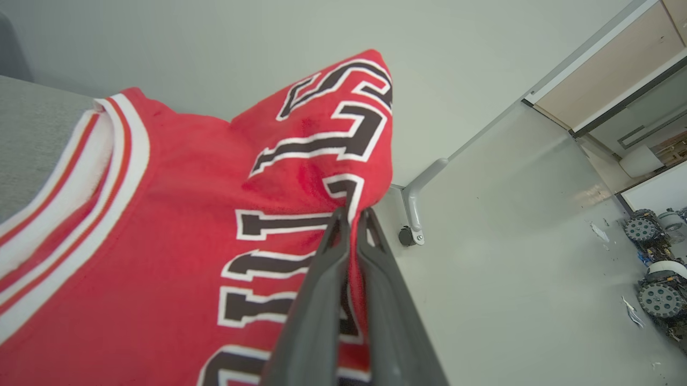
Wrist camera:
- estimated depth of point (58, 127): 205 millimetres.
